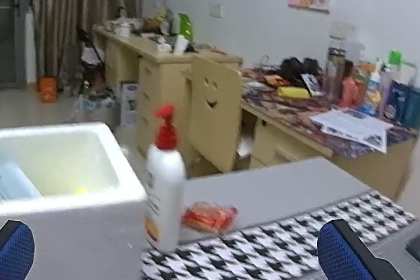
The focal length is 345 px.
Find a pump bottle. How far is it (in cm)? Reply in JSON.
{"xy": [165, 180], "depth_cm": 41.5}
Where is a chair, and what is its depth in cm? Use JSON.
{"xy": [217, 102], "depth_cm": 133.5}
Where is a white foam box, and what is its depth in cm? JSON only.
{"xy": [55, 208], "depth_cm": 26.5}
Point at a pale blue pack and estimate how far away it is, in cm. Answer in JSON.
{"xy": [8, 180], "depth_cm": 36.5}
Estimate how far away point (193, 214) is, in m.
0.516
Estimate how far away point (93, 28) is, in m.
3.527
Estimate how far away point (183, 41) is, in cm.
205.2
